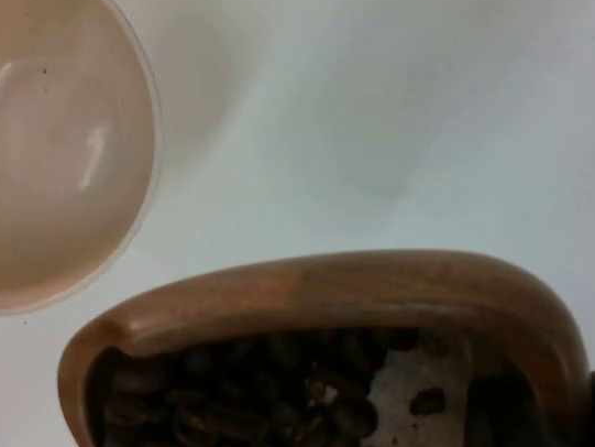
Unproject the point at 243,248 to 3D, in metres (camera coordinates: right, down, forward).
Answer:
(-0.031, 0.014, 0.384)

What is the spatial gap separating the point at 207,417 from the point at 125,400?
1.6 cm

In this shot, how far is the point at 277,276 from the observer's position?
113mm

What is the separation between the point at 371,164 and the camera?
14.66 inches

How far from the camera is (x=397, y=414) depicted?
0.128 meters

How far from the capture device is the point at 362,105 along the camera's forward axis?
37.2cm

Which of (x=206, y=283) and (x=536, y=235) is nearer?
(x=206, y=283)

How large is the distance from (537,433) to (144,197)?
0.291 metres

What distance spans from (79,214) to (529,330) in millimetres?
294

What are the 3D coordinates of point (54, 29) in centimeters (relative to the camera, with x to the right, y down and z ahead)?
(-12.8, -10.3, 35.9)

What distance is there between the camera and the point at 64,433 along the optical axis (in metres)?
0.403

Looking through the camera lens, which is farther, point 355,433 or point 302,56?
point 302,56

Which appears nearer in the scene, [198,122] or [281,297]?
[281,297]

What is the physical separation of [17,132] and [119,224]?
0.075 metres

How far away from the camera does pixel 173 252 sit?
15.34 inches

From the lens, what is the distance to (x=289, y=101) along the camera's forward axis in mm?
378

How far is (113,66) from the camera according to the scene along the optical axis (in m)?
0.379

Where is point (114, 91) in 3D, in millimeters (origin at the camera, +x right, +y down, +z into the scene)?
(-102, -73, 376)

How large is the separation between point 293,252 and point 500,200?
117 mm

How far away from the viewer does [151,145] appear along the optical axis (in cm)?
37.5

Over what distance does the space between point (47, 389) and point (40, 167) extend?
137 millimetres
